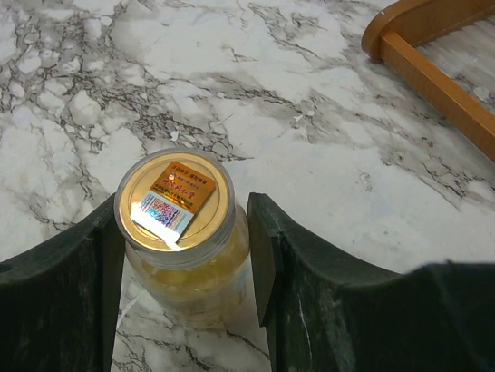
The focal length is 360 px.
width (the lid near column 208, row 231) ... 3.7 centimeters
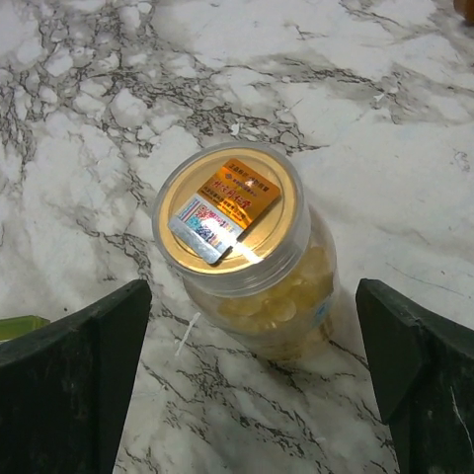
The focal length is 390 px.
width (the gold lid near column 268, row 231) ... 3.6 centimeters
